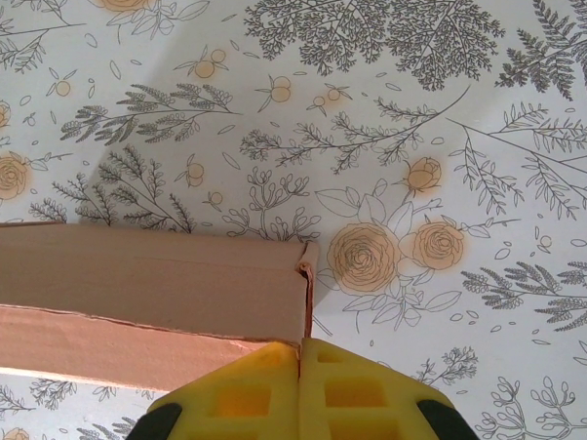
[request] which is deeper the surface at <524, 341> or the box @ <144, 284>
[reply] surface at <524, 341>
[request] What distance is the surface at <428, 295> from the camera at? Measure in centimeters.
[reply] 20.8
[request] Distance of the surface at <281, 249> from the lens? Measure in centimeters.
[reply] 18.8
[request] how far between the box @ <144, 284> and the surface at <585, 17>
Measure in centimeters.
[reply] 25.7
